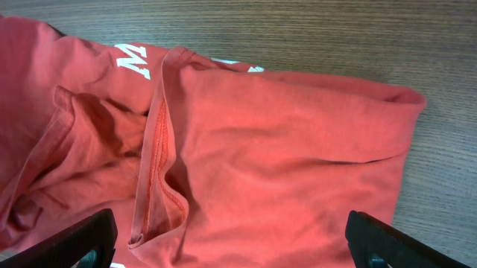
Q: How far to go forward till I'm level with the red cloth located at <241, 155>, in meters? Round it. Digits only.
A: 0.11
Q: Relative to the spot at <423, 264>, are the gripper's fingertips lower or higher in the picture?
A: higher
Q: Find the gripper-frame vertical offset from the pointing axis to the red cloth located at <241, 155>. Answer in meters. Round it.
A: 0.03 down
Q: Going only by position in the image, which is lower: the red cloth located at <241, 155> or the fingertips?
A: the fingertips
